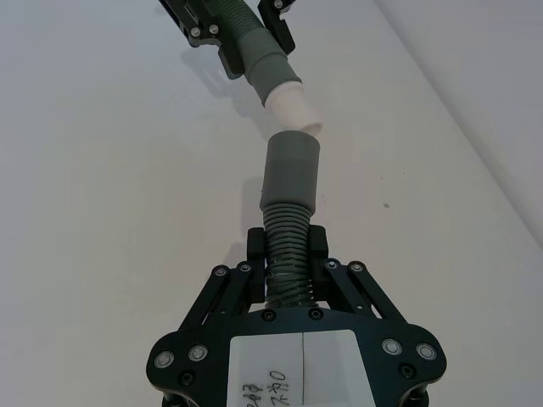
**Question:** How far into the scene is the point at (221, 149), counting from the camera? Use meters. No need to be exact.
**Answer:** 0.32 meters

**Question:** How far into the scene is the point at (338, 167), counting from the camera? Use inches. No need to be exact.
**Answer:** 14 inches

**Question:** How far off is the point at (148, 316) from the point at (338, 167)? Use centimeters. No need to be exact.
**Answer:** 22 centimeters

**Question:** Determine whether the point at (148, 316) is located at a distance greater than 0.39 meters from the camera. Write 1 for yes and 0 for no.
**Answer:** 0

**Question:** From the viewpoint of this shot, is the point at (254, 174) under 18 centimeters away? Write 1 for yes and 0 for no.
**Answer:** 0

